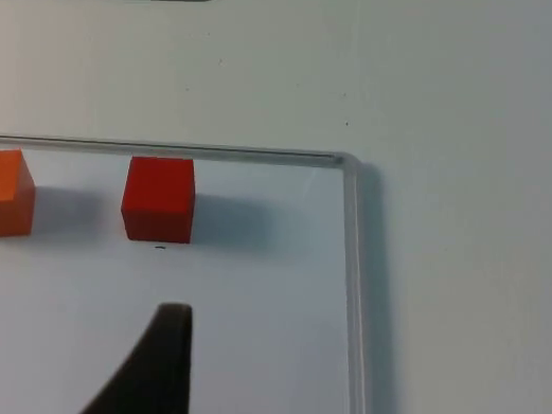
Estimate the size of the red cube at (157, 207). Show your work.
Physical size ≈ 6.6 cm
Edges: (155, 240), (161, 157)
Apparent size = √((161 - 155)² + (240 - 157)²) = 83 px
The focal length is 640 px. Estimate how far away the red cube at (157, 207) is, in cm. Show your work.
Distance = focal length · physical size / apparent size = 640 · 6.6 / 83 = 50.9 cm
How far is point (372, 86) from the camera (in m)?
0.615
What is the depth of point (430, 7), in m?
0.677
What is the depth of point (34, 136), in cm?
58.7
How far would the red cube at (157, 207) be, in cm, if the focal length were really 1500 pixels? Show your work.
Distance = focal length · physical size / apparent size = 1500 · 6.6 / 83 = 119.3 cm
